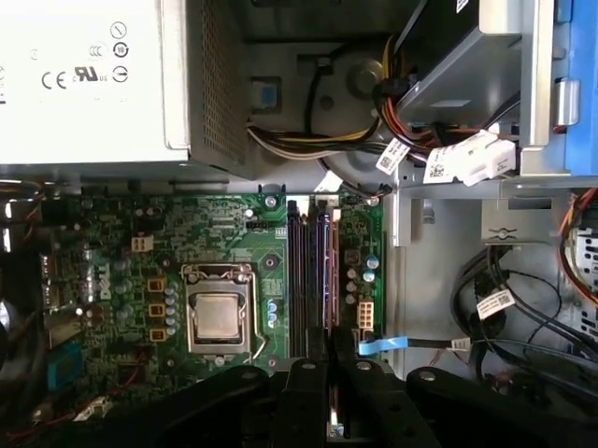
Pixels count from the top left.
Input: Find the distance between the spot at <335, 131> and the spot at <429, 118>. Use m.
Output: 0.065 metres.
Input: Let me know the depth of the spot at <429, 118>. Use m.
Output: 0.233 metres.
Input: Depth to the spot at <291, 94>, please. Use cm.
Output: 26.5 centimetres.
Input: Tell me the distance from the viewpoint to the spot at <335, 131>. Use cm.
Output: 26.7 centimetres.
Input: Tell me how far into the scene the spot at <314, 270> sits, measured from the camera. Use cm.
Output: 26.4 centimetres.
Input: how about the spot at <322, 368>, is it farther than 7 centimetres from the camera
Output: Yes.
